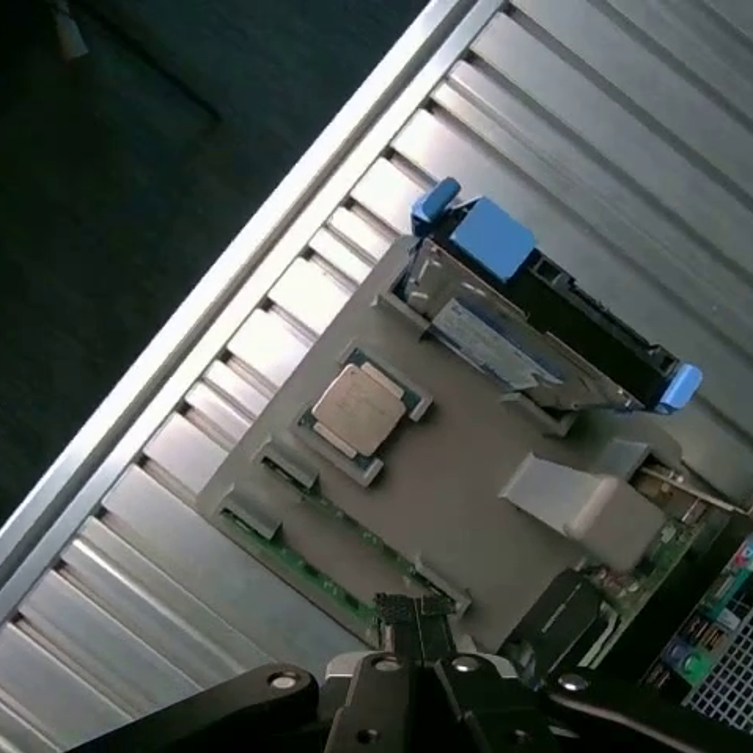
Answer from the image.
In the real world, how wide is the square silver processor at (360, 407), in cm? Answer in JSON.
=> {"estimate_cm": 4.4}
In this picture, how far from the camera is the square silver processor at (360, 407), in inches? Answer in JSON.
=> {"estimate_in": 13.9}
